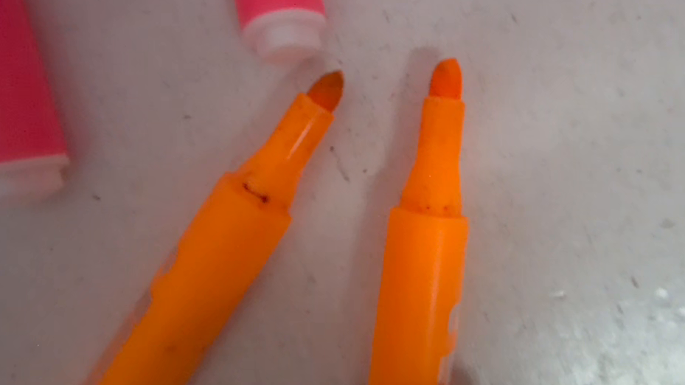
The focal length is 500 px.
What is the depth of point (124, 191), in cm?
9.7
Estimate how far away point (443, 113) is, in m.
0.089
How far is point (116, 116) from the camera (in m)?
0.097
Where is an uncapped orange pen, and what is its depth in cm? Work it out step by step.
Position in the image: (417, 302)
Opposite edges: (374, 329), (456, 339)
Size in pixels = sqrt((456 - 374)^2 + (339 - 329)^2) = 83 px
Actual size ≈ 1.4 cm
Distance from the camera = focal length * actual size / size in pixels = 500 * 1.4 / 83 = 8.4 cm
